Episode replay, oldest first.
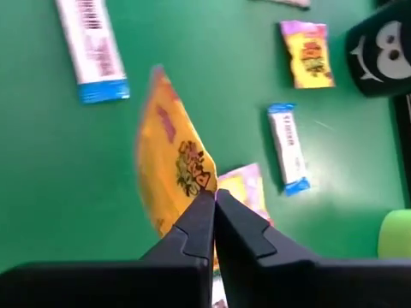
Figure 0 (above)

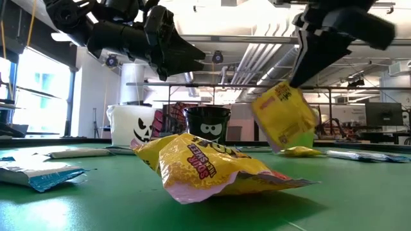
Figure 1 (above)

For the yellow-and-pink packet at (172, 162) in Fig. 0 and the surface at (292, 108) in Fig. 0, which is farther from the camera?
the surface at (292, 108) in Fig. 0
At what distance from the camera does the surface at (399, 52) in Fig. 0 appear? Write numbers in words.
thirty-two centimetres
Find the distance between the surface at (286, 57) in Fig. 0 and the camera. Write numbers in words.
thirty-one centimetres
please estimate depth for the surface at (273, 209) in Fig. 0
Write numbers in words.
twenty-seven centimetres
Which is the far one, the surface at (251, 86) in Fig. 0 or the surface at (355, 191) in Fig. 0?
the surface at (355, 191) in Fig. 0
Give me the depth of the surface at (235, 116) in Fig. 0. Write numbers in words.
twenty-six centimetres
